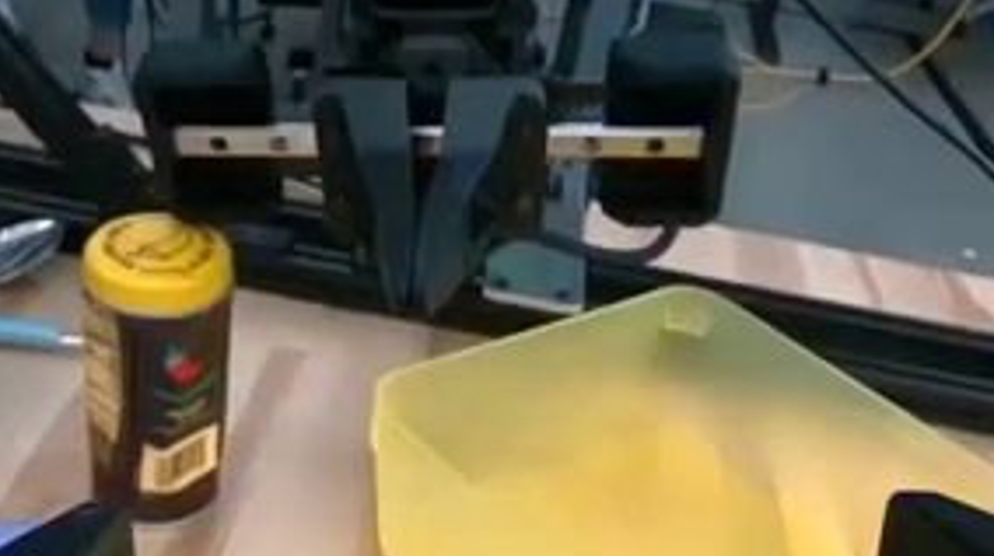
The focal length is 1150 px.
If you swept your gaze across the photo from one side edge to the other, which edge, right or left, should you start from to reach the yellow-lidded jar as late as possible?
Right.
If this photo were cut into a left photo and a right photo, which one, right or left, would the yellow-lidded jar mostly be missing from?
Right.
